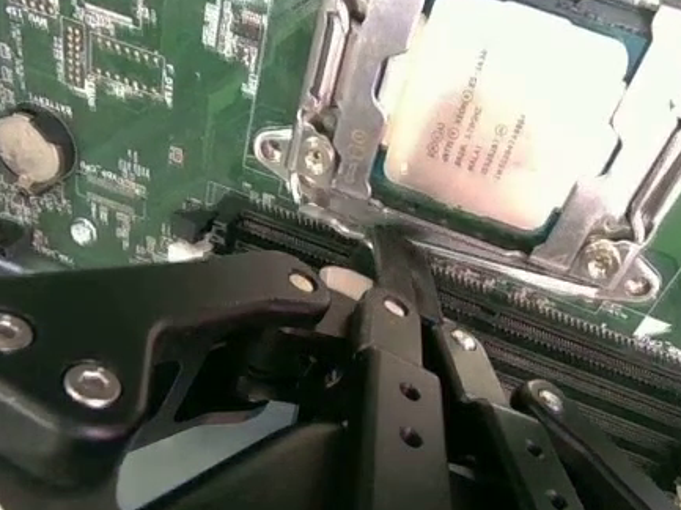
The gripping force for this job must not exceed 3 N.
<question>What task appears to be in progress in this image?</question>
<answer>A black gripper appears to be working on a computer circuit board, near the processor socket.</answer>
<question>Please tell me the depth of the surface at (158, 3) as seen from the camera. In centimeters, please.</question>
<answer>~14.8 centimeters</answer>
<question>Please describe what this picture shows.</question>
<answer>The picture shows a close view of a black mechanical gripper reaching over a green circuit board, with a processor held in a metal socket frame, rows of black slots and a round coin-type battery.</answer>
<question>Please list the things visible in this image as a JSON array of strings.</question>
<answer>["black gripper", "green circuit board", "processor", "metal socket frame", "black slots", "coin battery", "screws"]</answer>
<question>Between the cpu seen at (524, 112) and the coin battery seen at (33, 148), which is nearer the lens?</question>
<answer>The cpu</answer>
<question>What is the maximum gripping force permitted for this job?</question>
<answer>The maximum permitted gripping force is 3 N.</answer>
